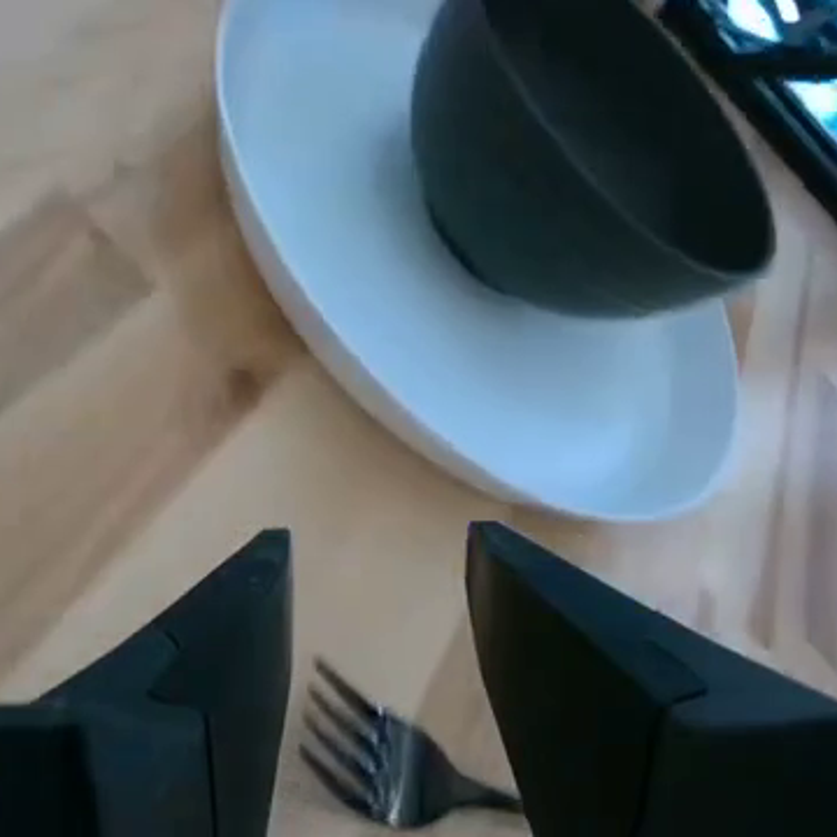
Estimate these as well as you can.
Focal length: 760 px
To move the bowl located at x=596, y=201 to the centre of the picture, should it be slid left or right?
left

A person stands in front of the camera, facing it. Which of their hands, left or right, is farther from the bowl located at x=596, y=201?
right

